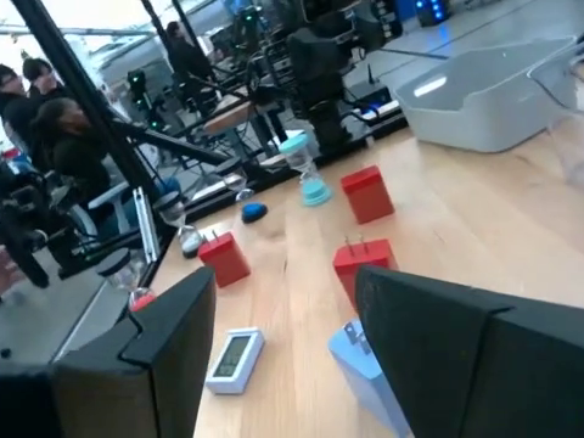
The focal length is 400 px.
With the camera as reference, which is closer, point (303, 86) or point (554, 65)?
point (554, 65)

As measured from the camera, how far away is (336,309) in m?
0.374

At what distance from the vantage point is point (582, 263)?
0.308 meters

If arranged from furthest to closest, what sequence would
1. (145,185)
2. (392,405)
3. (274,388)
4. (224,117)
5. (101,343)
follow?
(224,117) > (145,185) > (274,388) > (392,405) > (101,343)

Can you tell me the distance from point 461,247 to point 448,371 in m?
0.333

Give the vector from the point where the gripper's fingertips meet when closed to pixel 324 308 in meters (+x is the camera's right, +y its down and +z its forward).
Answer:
(0.030, 0.067, 0.273)

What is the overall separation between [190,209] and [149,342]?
74.0 cm

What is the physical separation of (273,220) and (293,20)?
0.288m

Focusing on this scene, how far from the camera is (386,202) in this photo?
0.473 meters

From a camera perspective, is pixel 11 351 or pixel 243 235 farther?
pixel 11 351

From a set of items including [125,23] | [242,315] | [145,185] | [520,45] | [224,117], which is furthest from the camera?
[125,23]

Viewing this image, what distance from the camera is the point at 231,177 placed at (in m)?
0.644

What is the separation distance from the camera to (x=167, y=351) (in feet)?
0.208

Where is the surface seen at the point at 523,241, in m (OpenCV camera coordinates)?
(0.193, 0.019, 0.351)

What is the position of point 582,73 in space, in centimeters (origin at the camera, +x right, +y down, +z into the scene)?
(39.8, -20.1, 58.4)

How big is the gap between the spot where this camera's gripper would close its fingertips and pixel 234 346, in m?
0.287

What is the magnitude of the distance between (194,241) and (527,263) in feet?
1.492

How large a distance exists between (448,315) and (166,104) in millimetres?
2362

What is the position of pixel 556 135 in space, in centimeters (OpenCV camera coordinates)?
(29.6, -9.4, 47.3)

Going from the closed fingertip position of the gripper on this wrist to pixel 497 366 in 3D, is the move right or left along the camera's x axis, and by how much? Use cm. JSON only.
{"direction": "right", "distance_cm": 2.9}

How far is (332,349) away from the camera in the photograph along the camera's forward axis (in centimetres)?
25.6

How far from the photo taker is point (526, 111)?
488 mm

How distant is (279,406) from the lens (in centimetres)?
30.5

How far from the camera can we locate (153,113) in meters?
2.156

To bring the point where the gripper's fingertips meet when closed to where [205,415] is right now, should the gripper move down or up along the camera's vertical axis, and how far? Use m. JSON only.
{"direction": "down", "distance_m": 0.147}
